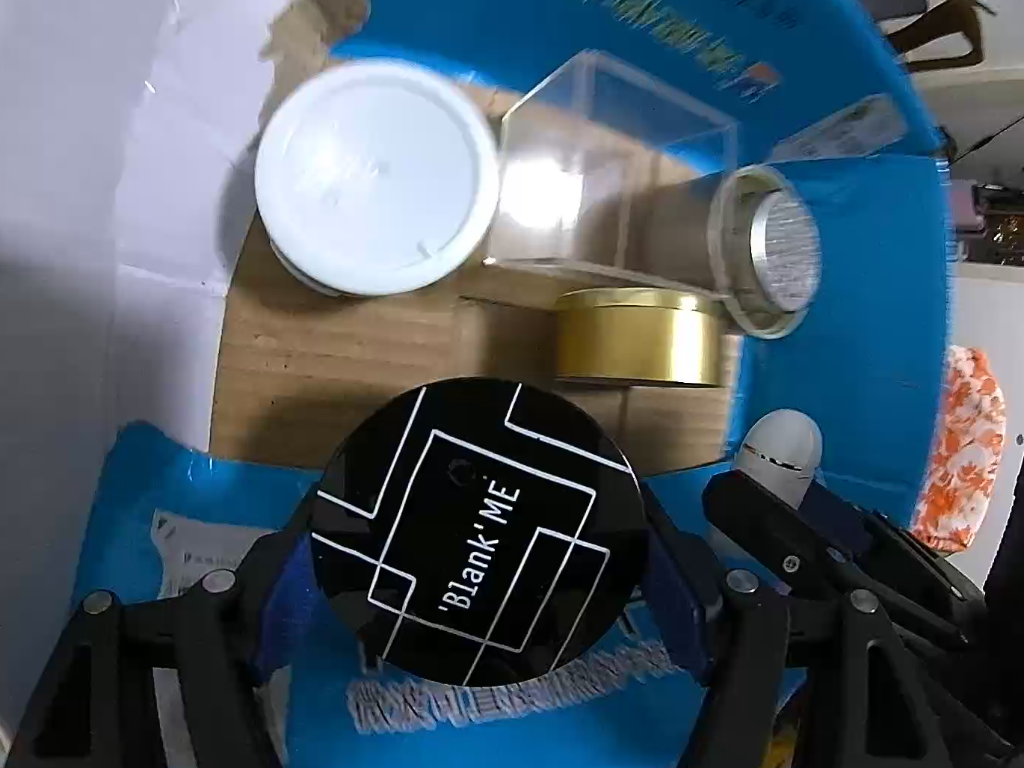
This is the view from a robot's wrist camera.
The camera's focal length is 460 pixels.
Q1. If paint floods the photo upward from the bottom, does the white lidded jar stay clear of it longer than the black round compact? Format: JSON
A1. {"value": "yes"}

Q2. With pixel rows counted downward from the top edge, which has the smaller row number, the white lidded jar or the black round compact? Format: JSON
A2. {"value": "the white lidded jar"}

